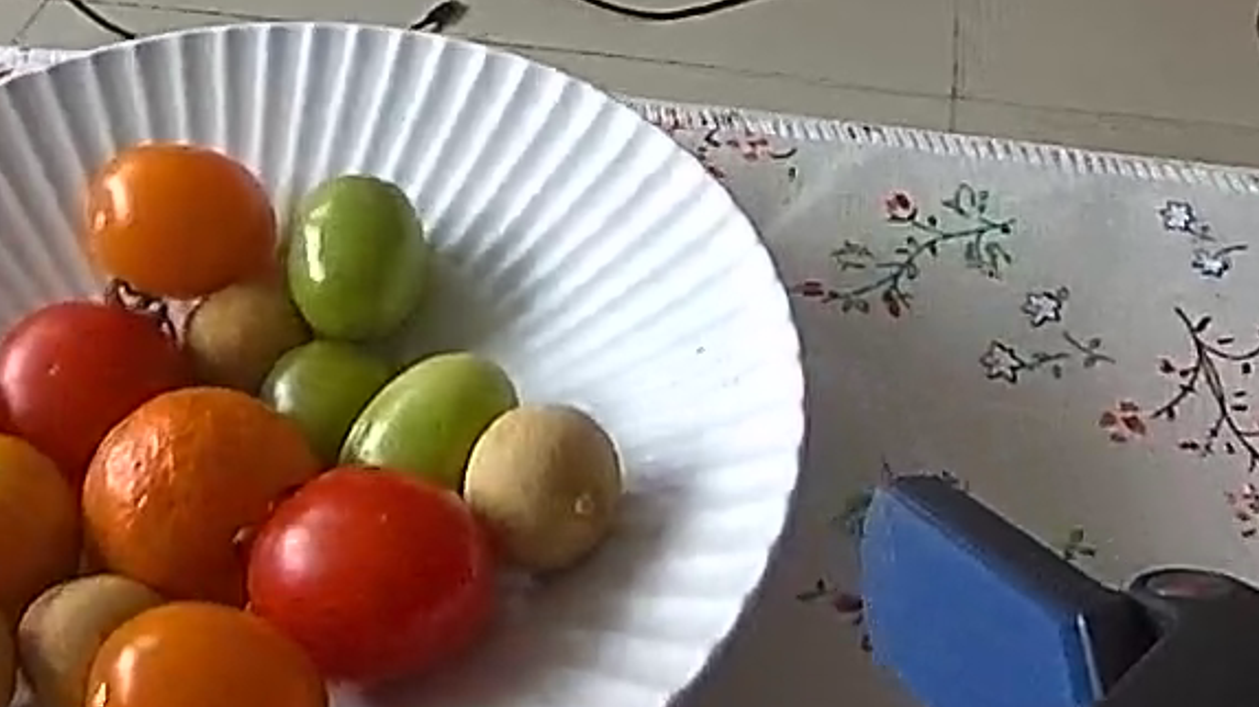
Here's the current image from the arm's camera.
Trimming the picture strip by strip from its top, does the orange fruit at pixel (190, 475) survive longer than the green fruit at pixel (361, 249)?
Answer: yes
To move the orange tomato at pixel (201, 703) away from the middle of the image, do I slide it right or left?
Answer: left
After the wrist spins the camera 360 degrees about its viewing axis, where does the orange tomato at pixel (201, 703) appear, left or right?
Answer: left
